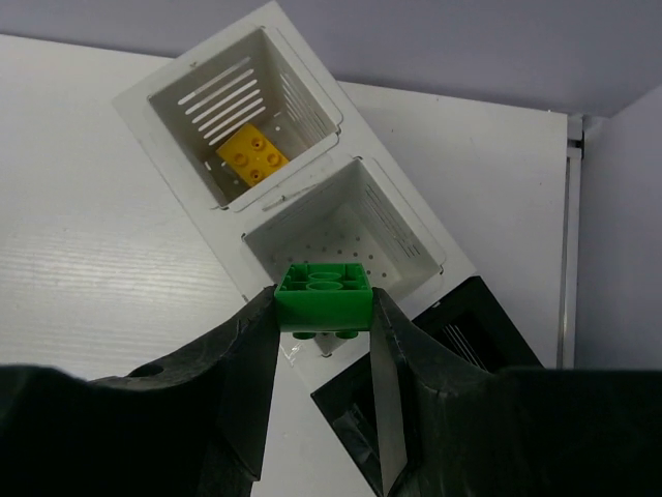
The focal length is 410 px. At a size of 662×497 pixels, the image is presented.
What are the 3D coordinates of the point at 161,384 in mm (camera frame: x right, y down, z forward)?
(-28, 22, 63)

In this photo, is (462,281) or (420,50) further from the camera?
(420,50)

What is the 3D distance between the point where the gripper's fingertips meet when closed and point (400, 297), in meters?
0.076

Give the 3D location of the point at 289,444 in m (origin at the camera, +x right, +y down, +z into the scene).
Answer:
(-0.040, 0.156, 0.319)

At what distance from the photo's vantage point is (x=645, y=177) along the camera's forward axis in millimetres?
328

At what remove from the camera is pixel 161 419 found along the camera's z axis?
51 millimetres

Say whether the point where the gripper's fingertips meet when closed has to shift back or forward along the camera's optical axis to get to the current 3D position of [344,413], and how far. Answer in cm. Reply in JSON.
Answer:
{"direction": "forward", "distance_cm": 5.1}

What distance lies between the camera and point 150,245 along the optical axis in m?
0.333

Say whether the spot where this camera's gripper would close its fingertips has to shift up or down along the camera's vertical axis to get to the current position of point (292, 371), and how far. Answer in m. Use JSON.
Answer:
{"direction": "down", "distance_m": 0.082}

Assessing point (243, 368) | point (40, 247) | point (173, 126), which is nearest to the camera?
point (243, 368)

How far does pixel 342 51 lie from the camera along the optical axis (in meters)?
0.326

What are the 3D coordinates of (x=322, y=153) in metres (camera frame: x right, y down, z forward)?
(-0.009, -0.049, 0.215)

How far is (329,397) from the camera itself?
0.201 metres

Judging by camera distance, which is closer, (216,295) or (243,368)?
(243,368)

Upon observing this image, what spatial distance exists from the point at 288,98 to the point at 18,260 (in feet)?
0.842

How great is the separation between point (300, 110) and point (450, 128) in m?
0.156

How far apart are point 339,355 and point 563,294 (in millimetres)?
251

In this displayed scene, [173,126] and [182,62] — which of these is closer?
[182,62]

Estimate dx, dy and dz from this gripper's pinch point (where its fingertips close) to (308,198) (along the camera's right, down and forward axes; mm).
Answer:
(-11, -45, 74)

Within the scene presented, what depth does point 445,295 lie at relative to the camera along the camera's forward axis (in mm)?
209

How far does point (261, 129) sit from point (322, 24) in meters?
0.091

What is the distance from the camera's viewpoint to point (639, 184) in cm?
33.2

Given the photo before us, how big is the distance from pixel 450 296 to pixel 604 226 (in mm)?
242

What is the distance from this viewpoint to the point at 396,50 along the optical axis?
317mm

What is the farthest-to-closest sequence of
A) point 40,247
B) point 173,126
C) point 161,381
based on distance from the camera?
point 40,247 > point 173,126 > point 161,381

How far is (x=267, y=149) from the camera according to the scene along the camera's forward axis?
0.928 feet

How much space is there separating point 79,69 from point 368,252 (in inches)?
11.64
